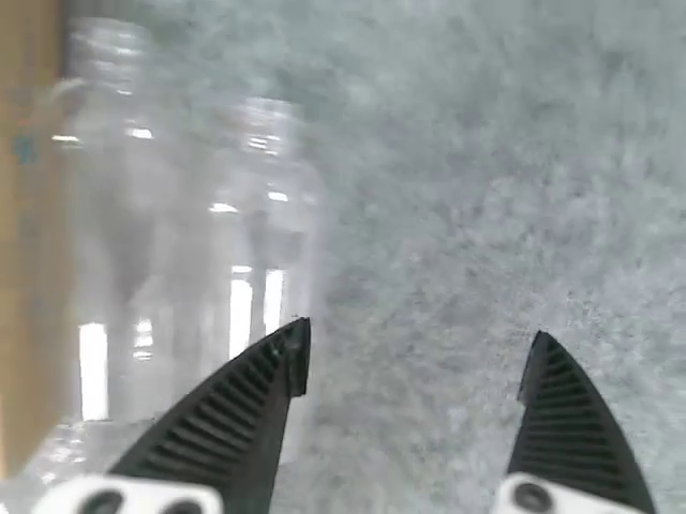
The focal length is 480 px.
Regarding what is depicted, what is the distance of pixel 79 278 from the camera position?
170mm

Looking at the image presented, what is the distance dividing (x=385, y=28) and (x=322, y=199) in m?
0.059

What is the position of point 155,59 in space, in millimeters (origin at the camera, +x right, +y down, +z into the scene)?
(-62, -63, 153)

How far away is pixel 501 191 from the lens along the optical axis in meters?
0.173

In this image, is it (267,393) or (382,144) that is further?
(382,144)

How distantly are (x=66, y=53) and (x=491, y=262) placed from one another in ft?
0.517

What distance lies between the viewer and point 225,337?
0.182 m

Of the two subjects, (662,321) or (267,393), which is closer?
(267,393)

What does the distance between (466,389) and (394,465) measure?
4.5 centimetres

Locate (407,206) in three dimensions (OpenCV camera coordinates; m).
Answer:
(0.019, -0.018, 0.172)

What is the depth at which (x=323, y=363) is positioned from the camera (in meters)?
0.188

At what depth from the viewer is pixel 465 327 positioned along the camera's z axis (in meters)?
0.188

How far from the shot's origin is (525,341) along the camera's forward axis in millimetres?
191

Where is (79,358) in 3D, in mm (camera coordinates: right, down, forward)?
(-101, 37, 180)

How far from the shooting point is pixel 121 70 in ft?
0.502

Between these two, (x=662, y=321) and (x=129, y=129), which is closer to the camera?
(x=129, y=129)

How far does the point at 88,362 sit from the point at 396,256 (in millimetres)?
121

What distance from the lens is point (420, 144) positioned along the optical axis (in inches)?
6.54

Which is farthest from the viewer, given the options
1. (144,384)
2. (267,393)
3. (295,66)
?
(144,384)

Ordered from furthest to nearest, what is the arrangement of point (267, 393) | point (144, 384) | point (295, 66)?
1. point (144, 384)
2. point (295, 66)
3. point (267, 393)

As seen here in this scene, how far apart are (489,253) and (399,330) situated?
0.147 ft

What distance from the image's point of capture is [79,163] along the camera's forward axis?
0.159m

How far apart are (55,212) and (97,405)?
0.076 m
